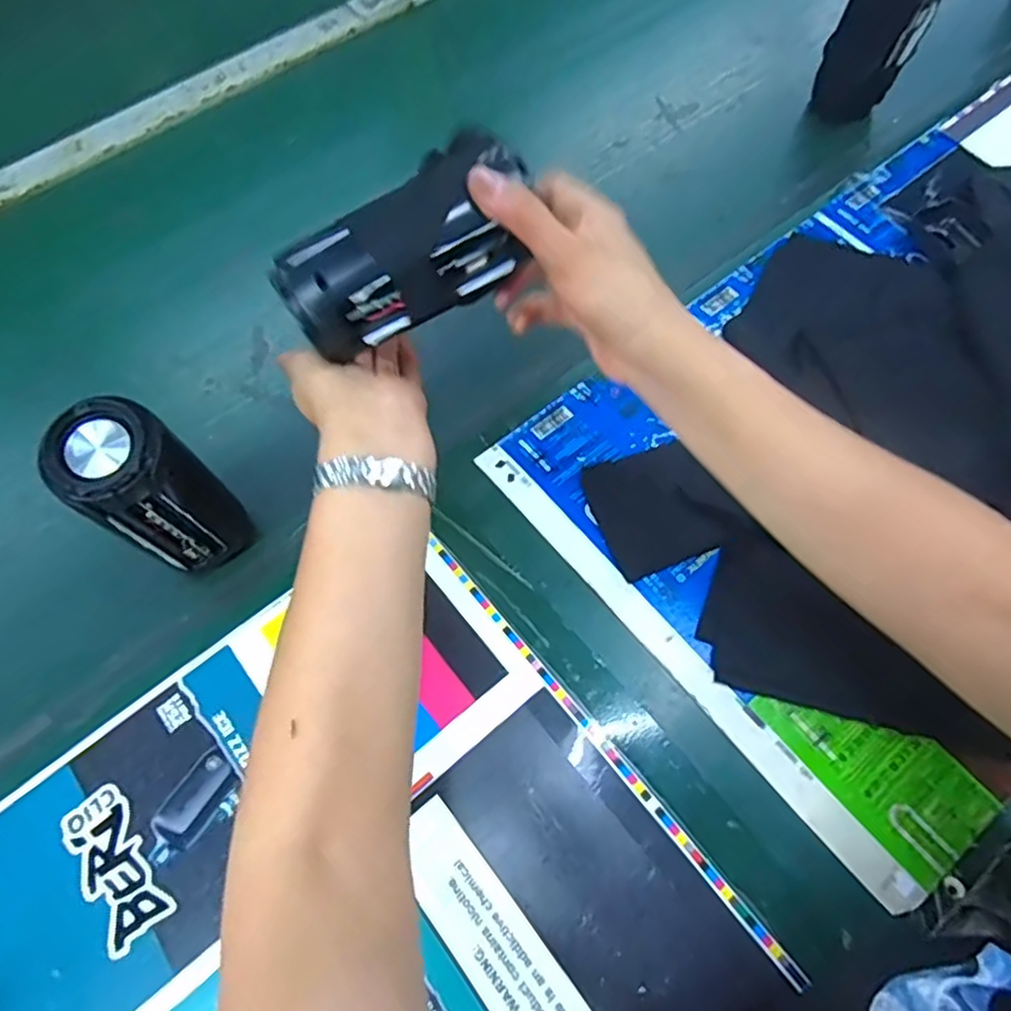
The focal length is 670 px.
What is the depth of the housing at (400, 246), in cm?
35.1
